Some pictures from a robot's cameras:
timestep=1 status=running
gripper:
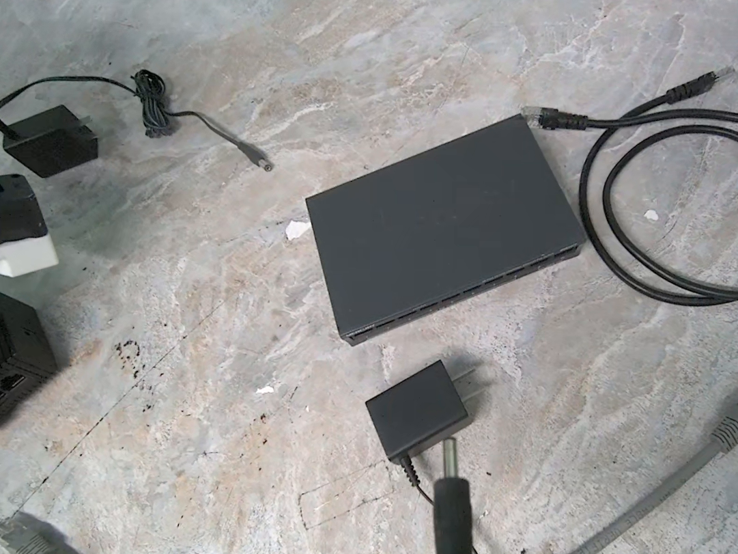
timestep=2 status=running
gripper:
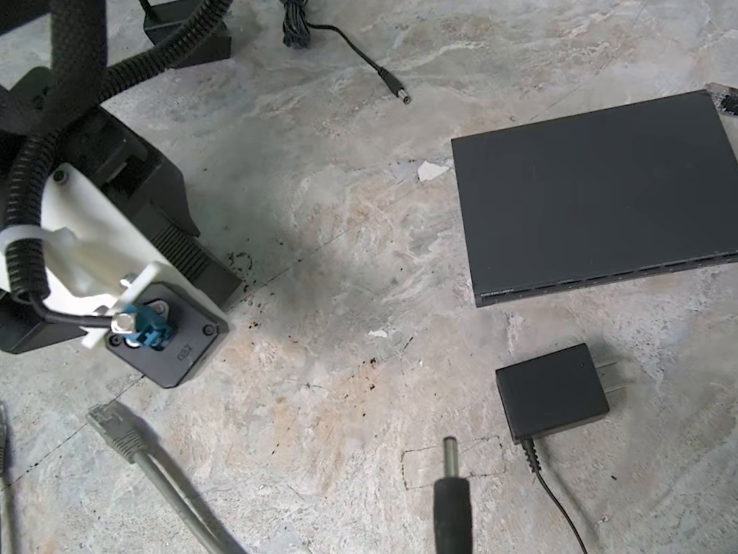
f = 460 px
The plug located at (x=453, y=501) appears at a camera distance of 88 mm.
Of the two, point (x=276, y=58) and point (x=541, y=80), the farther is point (x=276, y=58).
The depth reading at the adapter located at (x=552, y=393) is 214 mm.
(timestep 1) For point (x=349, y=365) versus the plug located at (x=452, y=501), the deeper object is point (x=349, y=365).
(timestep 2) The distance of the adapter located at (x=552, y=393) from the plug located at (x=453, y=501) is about 147 mm.
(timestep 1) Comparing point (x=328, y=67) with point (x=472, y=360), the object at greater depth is point (x=328, y=67).
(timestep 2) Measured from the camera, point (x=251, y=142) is 373 mm away.
